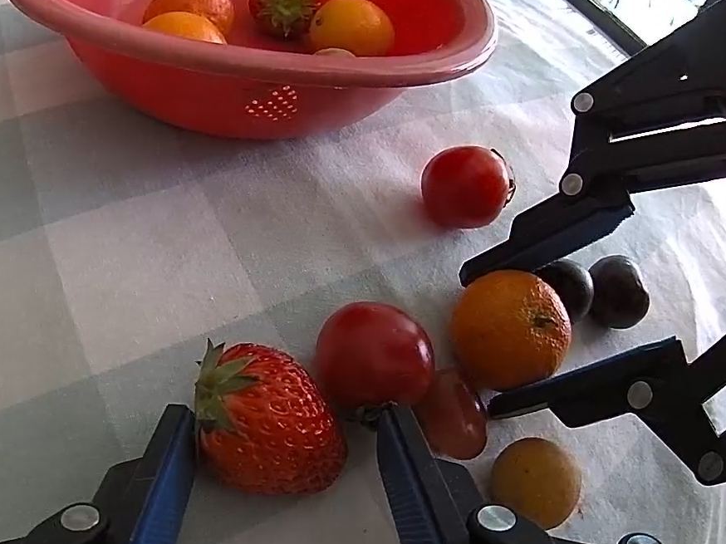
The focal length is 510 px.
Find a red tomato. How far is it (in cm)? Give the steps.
Position in the image: (374, 355)
Edges: (316, 357), (432, 350)
Size in the image = sqrt((432 - 316)^2 + (357 - 350)^2) = 116 px
Real size ≈ 3.2 cm
Depth = focal length * real size / size in the image = 510 * 3.2 / 116 = 14.1 cm
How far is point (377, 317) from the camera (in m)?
0.138
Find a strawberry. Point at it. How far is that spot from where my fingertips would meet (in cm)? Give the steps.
Where the fingertips would meet: pixel (285, 425), depth ≈ 13.1 cm
Strawberry: pixel (272, 433), depth ≈ 11.3 cm
Ahead = object depth - fingertip depth = 11.3 - 13.1 = -1.8 cm
Right of the fingertips ≈ -0.3 cm
Down from the fingertips ≈ -0.2 cm
Straight-line distance = sqrt(ahead^2 + right^2 + down^2) = sqrt((-1.8)^2 + (-0.3)^2 + (-0.2)^2) = 1.8 cm
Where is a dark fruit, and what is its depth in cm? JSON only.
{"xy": [618, 287], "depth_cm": 17.6}
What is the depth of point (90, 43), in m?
0.125
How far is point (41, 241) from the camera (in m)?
0.154
